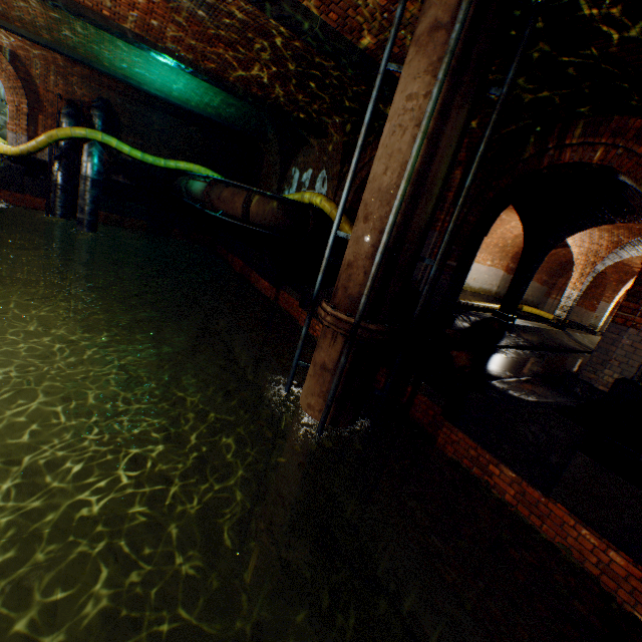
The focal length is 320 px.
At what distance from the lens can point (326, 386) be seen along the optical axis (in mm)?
4746

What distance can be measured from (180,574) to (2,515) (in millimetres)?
3589

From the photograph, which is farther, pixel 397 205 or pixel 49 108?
pixel 49 108

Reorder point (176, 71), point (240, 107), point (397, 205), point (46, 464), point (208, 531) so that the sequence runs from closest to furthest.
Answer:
point (397, 205), point (208, 531), point (46, 464), point (176, 71), point (240, 107)

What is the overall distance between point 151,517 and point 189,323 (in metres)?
10.3

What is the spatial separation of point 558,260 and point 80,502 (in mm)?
26819

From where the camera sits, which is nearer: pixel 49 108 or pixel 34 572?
pixel 34 572

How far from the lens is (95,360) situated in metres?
11.8

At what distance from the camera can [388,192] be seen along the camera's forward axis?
4.00 m

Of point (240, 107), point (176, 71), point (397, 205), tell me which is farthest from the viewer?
point (240, 107)

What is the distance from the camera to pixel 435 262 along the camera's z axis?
176 inches

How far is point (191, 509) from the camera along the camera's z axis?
7.29 meters

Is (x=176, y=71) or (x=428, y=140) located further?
(x=176, y=71)

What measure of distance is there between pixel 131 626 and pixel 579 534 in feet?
22.3

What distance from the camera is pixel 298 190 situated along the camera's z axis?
47.1ft

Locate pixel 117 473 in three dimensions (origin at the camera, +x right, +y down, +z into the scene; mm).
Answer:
(-4919, 3705, 7773)

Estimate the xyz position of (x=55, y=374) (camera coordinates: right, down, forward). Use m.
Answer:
(-8.59, 1.74, 10.40)

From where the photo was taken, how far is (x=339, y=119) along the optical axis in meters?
9.51

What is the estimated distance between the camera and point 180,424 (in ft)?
31.9

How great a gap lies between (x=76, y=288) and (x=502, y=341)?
15.6 metres

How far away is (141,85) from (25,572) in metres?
14.2

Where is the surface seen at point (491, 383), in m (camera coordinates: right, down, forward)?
(2.88, 1.06, 5.44)

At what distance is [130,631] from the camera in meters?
5.21
